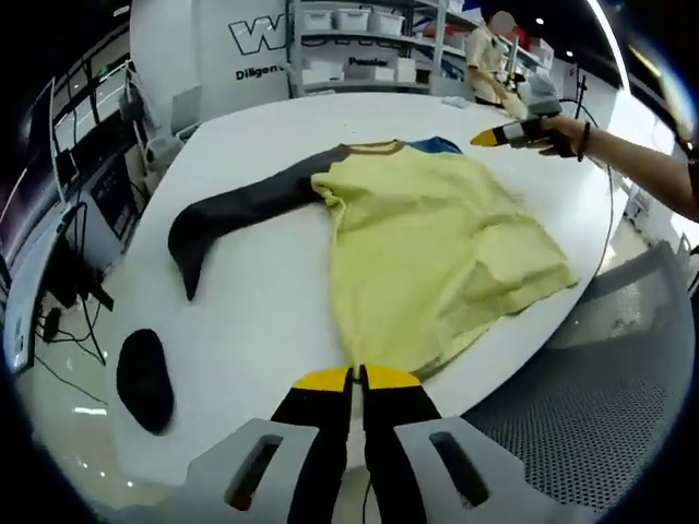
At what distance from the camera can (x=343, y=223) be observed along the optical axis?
0.767 feet

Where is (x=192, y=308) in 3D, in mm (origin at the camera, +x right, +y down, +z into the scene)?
(-155, 44, 180)

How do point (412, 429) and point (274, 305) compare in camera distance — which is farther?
point (274, 305)

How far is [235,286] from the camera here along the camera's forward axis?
0.675 feet

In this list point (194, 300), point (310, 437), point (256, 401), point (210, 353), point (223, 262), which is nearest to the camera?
point (310, 437)

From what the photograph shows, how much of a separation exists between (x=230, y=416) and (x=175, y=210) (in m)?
0.35

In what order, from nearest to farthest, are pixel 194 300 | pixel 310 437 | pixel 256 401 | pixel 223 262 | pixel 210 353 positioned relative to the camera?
pixel 310 437, pixel 256 401, pixel 210 353, pixel 194 300, pixel 223 262

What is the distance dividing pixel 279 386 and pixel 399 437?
120mm

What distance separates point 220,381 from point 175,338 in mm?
64

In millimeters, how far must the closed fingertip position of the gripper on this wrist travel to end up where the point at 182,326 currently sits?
159

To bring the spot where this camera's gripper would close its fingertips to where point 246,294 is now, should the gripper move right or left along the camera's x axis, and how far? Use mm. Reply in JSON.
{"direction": "left", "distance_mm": 100}

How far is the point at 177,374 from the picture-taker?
0.13 metres

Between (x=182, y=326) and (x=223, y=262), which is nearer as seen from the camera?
(x=182, y=326)

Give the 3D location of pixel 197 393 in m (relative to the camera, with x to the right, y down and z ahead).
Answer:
(-0.119, 0.099, 0.124)

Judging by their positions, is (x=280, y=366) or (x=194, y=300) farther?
(x=194, y=300)

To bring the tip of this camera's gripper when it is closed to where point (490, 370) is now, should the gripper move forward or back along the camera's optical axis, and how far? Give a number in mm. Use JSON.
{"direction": "forward", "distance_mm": 36}

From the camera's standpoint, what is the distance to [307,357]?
0.534 feet

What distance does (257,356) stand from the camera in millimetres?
158

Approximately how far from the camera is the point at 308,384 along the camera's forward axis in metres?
0.09

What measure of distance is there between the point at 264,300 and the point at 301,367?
7.4 centimetres

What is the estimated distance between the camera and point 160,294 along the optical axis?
0.600ft

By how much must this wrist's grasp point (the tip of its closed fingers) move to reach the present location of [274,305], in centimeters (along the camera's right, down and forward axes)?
(-6.9, -1.2, 7.2)

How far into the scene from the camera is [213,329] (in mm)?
169

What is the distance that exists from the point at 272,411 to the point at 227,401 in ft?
0.12

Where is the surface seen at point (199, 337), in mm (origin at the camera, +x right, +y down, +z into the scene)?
(-134, 65, 160)

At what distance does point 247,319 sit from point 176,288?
0.327 ft

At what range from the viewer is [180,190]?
0.36 metres
